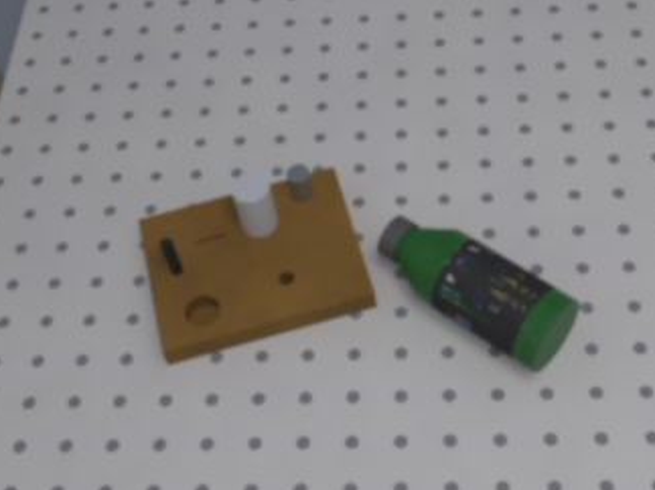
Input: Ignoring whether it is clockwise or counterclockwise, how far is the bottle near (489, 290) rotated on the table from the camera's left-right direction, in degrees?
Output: About 40 degrees.
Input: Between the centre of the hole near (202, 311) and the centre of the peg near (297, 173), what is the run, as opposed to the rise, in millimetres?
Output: About 112 millimetres.
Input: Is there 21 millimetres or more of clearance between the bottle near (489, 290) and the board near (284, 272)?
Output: No.
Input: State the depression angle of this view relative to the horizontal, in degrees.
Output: About 56 degrees.
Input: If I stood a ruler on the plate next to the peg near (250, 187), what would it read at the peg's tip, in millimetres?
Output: About 41 millimetres.
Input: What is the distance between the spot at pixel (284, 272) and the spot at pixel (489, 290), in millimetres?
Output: About 144 millimetres.
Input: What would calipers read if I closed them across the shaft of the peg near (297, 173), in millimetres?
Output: About 16 millimetres.
